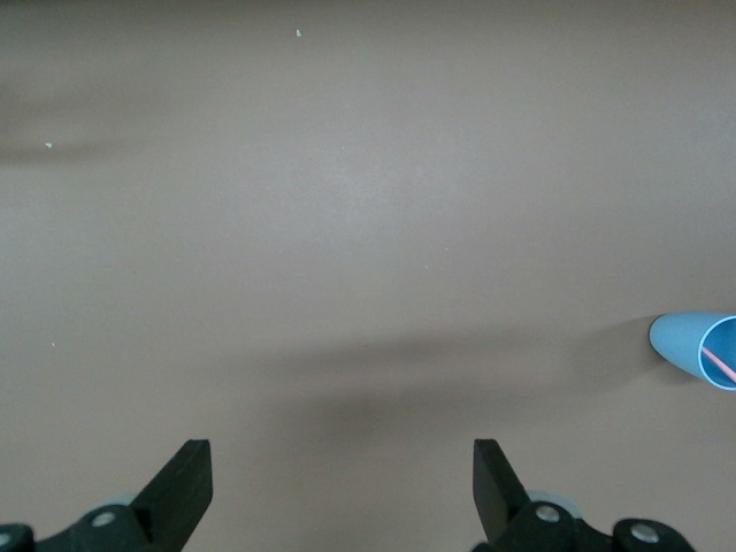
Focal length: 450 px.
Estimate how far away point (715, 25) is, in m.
0.52
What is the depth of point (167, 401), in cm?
56.8
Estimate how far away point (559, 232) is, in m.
0.54
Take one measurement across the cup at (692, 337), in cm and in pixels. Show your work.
Actual span ~ 7.1 cm
Opposite edges: (692, 312), (692, 374)
Apparent span = 374 - 312 = 62 px
